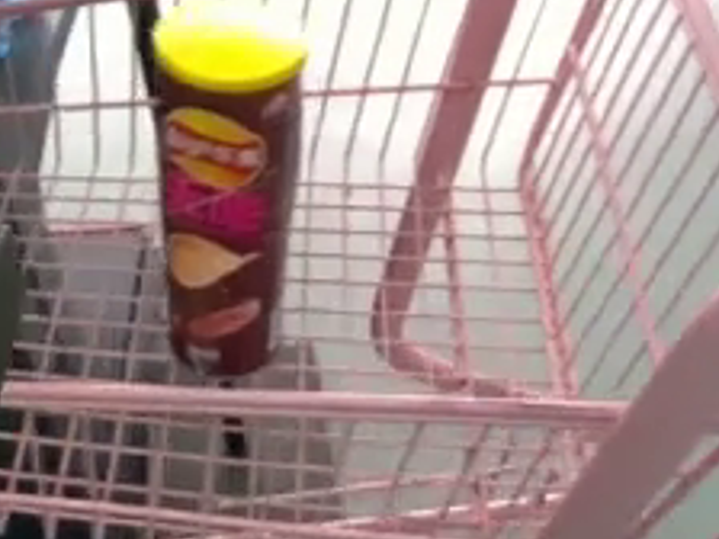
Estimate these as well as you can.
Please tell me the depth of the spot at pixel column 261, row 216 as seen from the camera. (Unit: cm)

~43.3 centimeters.

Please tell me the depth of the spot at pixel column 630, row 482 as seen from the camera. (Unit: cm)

~32.8 centimeters.

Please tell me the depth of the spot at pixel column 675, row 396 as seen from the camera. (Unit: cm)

~29.9 centimeters.

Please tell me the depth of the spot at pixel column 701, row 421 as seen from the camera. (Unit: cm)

~30.3 centimeters.

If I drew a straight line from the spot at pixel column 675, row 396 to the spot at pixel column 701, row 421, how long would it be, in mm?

~12 millimeters.

